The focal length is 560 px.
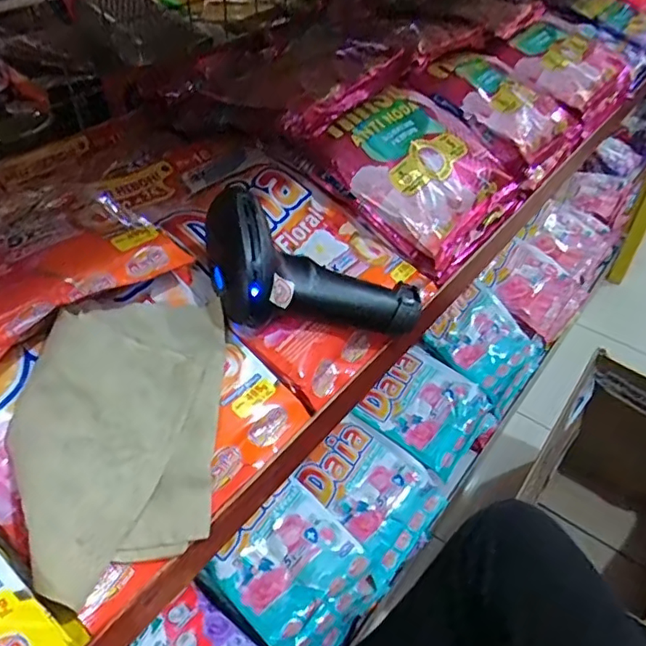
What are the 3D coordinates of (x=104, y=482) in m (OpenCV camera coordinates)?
(-0.122, 0.089, 0.315)

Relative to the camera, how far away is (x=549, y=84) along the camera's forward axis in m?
0.69

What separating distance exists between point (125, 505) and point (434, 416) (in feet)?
1.84

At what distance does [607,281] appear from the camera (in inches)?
76.82

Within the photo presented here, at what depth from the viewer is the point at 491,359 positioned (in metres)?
0.89

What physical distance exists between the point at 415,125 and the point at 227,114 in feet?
0.60

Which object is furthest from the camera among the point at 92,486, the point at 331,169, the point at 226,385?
the point at 331,169

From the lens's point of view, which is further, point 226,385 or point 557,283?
point 557,283

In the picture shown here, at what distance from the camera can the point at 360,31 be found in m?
0.80

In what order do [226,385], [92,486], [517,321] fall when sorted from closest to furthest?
[92,486] → [226,385] → [517,321]

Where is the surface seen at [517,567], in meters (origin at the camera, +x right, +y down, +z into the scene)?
(0.214, 0.268, 0.619)

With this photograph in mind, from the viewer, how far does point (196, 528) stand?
0.33m

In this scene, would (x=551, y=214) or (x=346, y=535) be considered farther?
(x=551, y=214)

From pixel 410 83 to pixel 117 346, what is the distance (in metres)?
0.41

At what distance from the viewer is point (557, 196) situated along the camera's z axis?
1.19 m

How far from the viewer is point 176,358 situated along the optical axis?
36.9cm

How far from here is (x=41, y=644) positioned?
0.26m

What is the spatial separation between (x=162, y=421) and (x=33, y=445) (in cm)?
7.1

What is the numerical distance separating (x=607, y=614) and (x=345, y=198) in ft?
1.65

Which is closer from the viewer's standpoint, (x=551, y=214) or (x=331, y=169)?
(x=331, y=169)

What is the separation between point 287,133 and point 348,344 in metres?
0.21

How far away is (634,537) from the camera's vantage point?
1235 mm

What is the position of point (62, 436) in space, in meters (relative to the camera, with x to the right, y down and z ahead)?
(-0.146, 0.064, 0.316)
